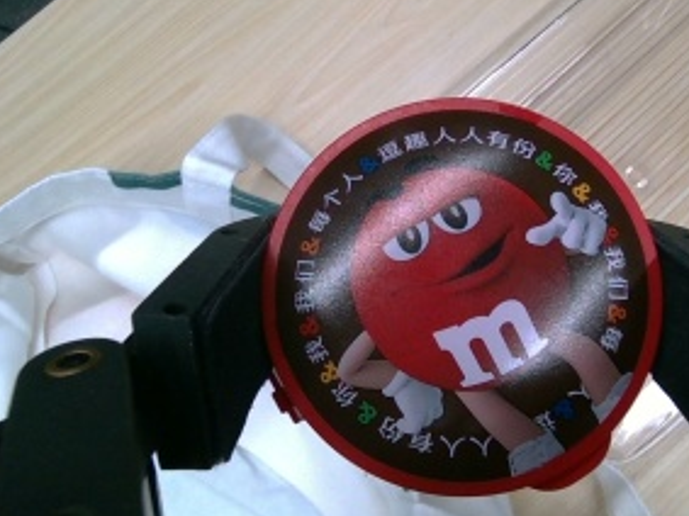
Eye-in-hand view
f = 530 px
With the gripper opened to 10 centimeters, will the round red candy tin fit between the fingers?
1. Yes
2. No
1
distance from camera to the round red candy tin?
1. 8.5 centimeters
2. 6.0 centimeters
1
